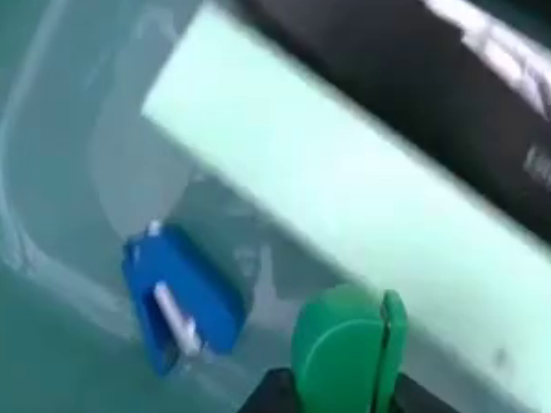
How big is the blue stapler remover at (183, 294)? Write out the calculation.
Real span: about 3.6 cm
Edges: (159, 224), (202, 348)
Span in pixels = sqrt((202 - 159)^2 + (348 - 224)^2) = 131 px
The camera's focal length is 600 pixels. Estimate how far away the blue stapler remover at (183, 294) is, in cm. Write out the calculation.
Depth = focal length * real span / span in pixels = 600 * 3.6 / 131 = 16.5 cm
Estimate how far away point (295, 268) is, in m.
0.17
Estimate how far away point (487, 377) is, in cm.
12.2
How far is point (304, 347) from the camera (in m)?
0.09
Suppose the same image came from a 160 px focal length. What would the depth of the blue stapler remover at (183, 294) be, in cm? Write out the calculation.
Depth = focal length * real span / span in pixels = 160 * 3.6 / 131 = 4.4 cm
